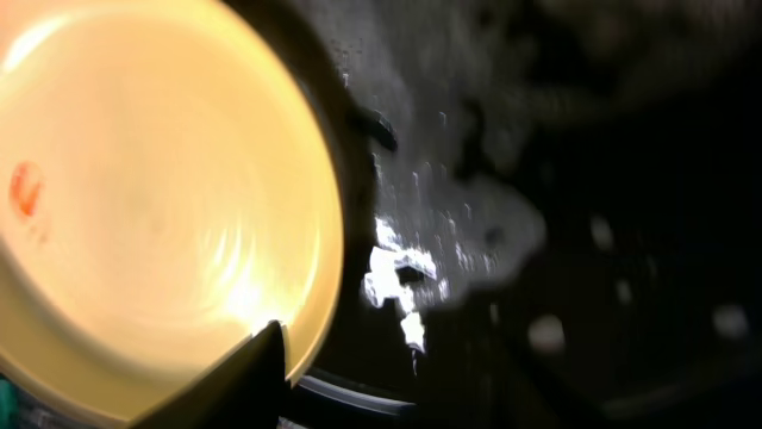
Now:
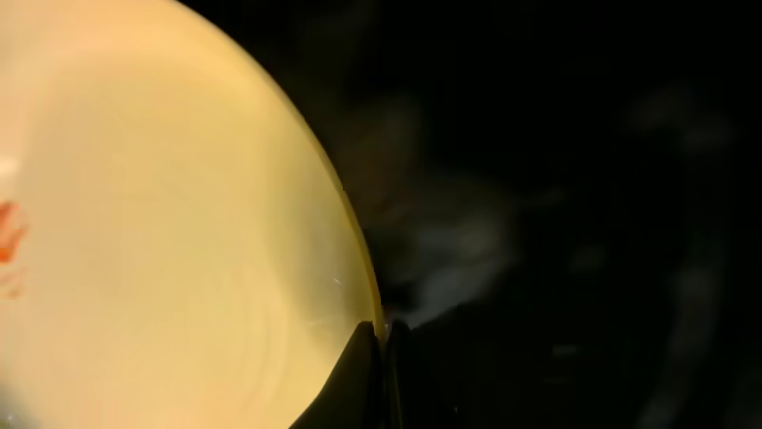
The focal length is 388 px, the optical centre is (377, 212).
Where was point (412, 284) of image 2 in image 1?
[617, 71]
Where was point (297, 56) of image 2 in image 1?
out of view
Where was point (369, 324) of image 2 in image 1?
on the gripper
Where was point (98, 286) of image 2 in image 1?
[261, 44]
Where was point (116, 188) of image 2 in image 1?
out of view
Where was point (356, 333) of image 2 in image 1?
on the gripper
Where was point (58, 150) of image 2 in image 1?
out of view
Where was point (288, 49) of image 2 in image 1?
out of view
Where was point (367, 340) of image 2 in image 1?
on the gripper
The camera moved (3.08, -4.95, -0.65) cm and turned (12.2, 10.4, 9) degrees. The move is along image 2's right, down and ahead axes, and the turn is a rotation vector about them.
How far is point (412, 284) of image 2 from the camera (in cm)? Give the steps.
Same point in image 1: (617, 71)
Lens distortion: small
Corrected for the turn = (617, 71) rotated by (-12.2, -10.4, -9) degrees = (504, 141)
Parallax in y = 141 - 284 = -143 px
Pixels from centre = 141 - 212 = -71 px
Depth = (focal length * move down - pixels from centre * move ahead) / parallax = (388 * (-4.95) - (-71) * (-0.65)) / (-143) = (-1920.6 - 46.15) / (-143) = -1966.75 / (-143) = 13.8 cm
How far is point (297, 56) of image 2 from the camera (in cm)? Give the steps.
Same point in image 1: out of view, so can't triangulate
Depth ≈ 12.9 cm
